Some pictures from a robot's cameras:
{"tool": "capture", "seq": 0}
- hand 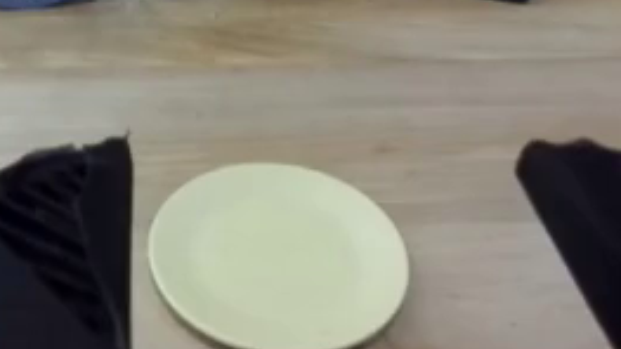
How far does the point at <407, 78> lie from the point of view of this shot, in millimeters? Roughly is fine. 525 mm
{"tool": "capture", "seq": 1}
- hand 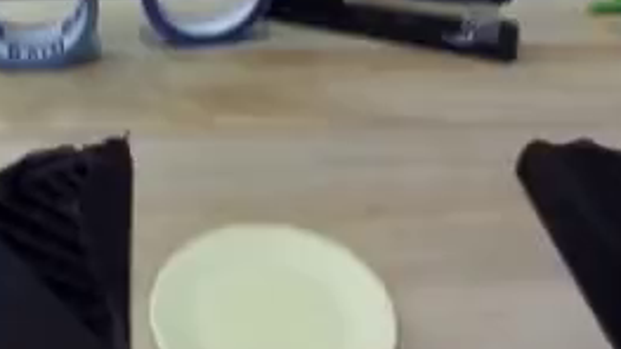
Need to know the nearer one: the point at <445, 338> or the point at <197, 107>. the point at <445, 338>
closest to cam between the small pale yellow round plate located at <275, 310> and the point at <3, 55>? the small pale yellow round plate located at <275, 310>
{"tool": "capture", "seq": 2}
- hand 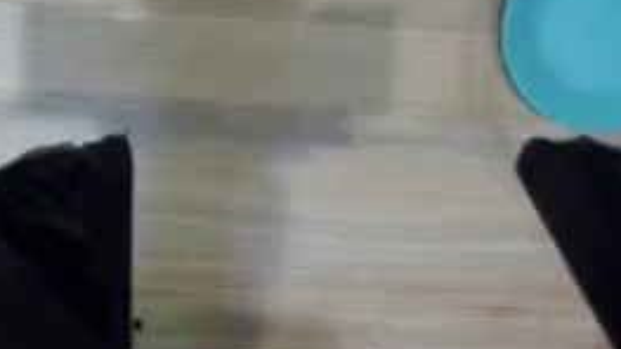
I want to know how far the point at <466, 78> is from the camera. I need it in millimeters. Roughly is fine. 492 mm
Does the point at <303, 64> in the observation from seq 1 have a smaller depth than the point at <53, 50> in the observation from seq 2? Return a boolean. false
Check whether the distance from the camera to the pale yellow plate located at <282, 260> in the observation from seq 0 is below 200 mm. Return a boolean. false
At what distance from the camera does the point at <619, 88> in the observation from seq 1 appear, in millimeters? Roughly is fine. 617 mm
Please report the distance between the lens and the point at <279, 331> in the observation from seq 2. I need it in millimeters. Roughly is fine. 509 mm
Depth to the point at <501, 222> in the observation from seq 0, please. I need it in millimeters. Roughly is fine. 441 mm
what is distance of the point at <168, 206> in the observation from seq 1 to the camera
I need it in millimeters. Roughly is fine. 480 mm
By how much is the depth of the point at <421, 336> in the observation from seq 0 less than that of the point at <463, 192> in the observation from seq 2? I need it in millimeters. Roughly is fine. 128 mm
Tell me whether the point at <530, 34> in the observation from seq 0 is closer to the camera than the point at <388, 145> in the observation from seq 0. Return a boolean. false
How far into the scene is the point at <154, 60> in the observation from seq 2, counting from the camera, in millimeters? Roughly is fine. 449 mm
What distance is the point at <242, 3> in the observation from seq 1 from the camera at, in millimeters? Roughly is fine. 616 mm
